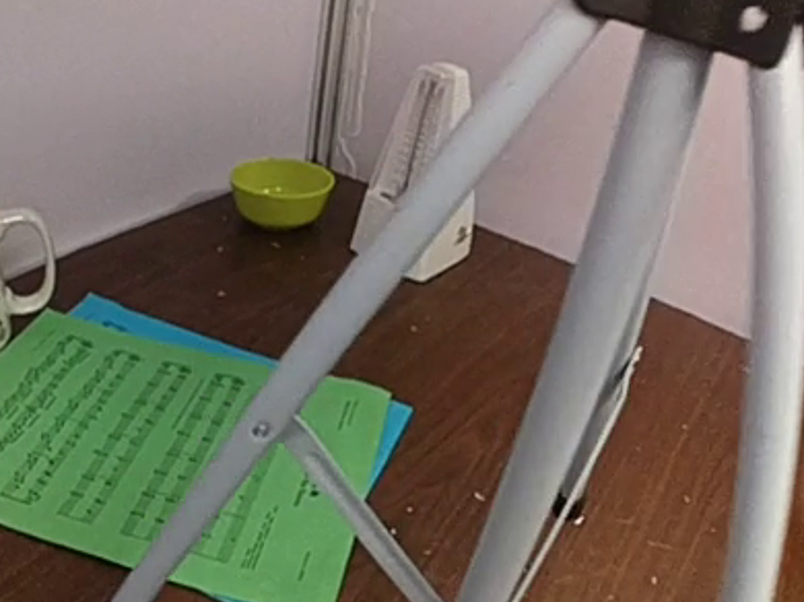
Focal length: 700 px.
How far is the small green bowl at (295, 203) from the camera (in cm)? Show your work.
True size ≈ 9.7 cm
Opposite edges: (233, 194), (328, 194)
Apparent size = 328 − 233 = 95 px
Distance = focal length × true size / apparent size = 700 × 9.7 / 95 = 71.5 cm
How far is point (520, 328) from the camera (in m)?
0.628
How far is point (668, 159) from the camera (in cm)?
15.3
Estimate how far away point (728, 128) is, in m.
0.661
